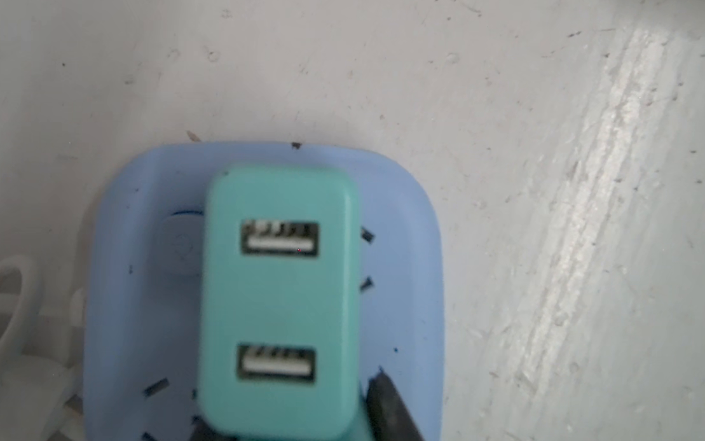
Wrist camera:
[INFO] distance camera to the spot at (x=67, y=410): 150 millimeters
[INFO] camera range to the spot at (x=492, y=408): 151 millimeters
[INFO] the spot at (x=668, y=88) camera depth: 142 millimeters
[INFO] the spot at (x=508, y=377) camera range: 150 millimeters
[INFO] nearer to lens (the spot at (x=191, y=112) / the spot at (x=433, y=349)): the spot at (x=433, y=349)
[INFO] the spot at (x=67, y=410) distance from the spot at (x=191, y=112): 106 millimeters
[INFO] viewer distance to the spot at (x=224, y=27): 138 millimeters
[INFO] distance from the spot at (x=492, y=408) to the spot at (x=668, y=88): 109 millimeters
